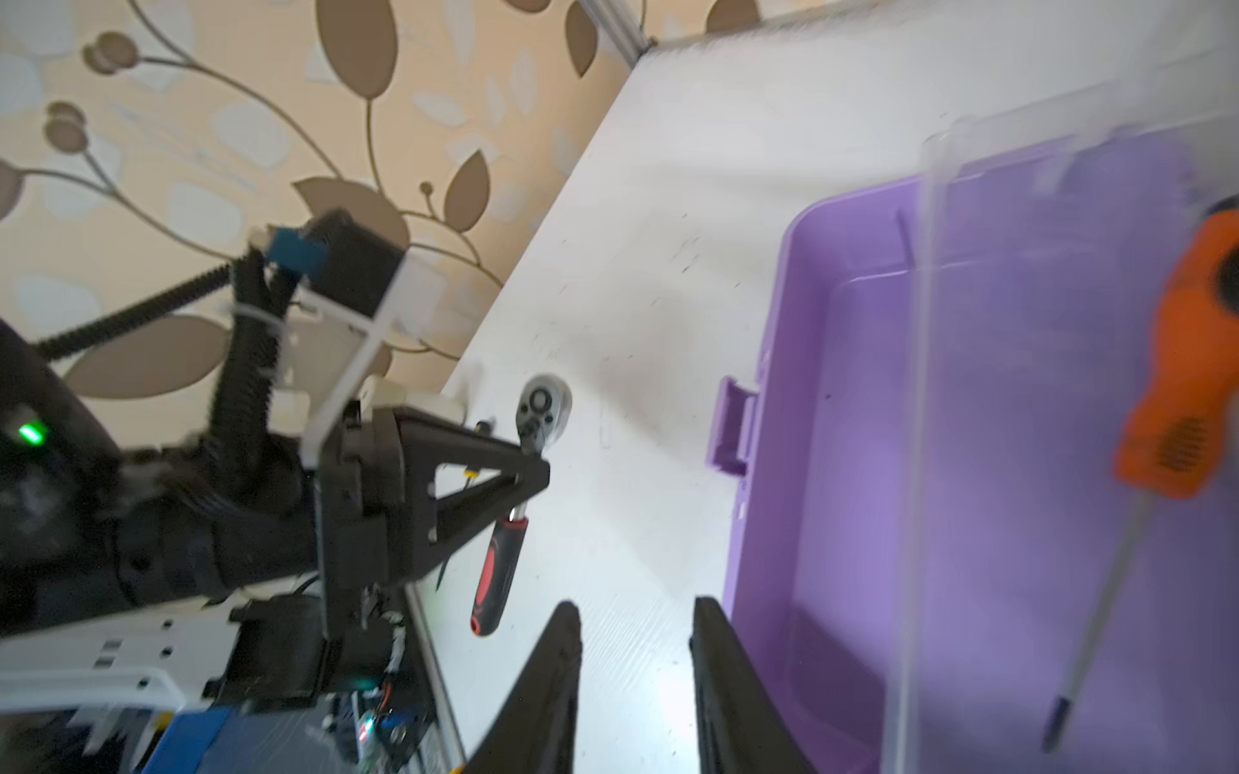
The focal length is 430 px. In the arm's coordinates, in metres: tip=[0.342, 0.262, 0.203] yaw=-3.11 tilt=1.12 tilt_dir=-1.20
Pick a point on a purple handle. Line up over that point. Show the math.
Purple handle: pixel (733, 407)
Going straight down, the gripper lands at: (835, 641)
Gap right in the picture ≈ -0.012 m
Gap up in the picture ≈ 0.102 m
Picture right, in the arm's axes = (cos(yaw), sin(yaw)) = (cos(-3.11), sin(-3.11)) = (-1.000, -0.032)
Picture up, in the arm's axes = (-sin(yaw), cos(yaw)) = (0.032, -1.000)
Move = gap right × picture right + gap up × picture up = -0.012 × (-1.000, -0.032) + 0.102 × (0.032, -1.000) = (0.015, -0.102) m
New position = tip + move = (0.342, 0.262) + (0.015, -0.102) = (0.357, 0.160) m
Length of the move = √(0.015² + (-0.102)²) = 0.103 m
Lined up before the move (within 0.02 m)? 0.103 ≥ 0.02, so no
